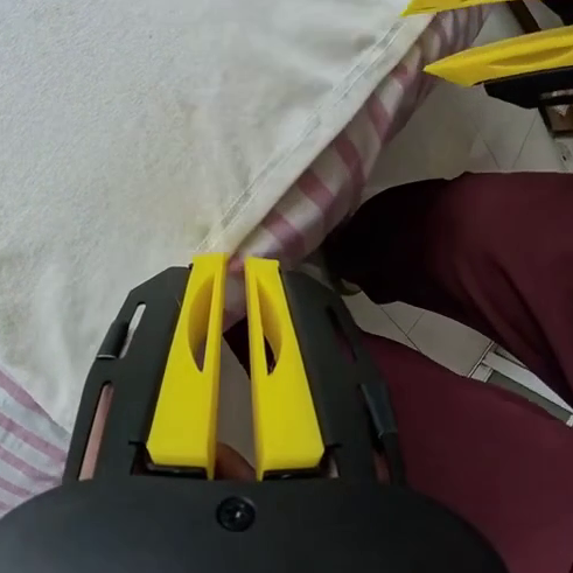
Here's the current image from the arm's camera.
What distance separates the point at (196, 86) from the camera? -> Approximately 17.4cm
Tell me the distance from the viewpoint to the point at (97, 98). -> Approximately 15.6cm
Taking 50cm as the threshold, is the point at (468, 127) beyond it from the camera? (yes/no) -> Yes
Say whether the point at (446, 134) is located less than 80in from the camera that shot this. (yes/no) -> Yes
